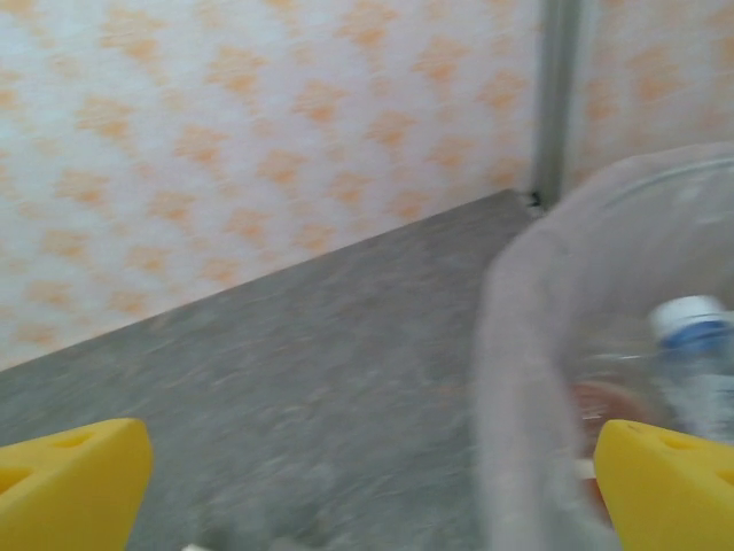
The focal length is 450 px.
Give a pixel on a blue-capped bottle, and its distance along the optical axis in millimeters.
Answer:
[688, 333], 246 millimeters

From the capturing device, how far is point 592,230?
9.47 inches

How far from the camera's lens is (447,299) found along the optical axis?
1.851 ft

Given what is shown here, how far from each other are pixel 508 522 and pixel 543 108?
0.528 meters

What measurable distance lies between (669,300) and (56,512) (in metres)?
0.351

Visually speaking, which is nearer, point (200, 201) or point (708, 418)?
point (708, 418)

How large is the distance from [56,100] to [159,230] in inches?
7.11

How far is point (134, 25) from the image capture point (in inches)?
16.07

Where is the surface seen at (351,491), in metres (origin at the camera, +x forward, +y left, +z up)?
(0.446, 0.020, -0.220)

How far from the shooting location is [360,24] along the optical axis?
452 mm

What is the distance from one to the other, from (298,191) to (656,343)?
0.433m

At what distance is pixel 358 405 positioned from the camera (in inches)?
19.75

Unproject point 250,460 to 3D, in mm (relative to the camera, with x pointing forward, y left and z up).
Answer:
(490, 133, -208)

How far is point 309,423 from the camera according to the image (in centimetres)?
50.2

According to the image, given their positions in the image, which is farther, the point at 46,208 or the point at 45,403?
the point at 45,403

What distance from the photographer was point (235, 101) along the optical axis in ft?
1.570

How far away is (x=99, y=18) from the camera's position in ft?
1.307

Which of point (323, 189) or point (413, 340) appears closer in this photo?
point (413, 340)
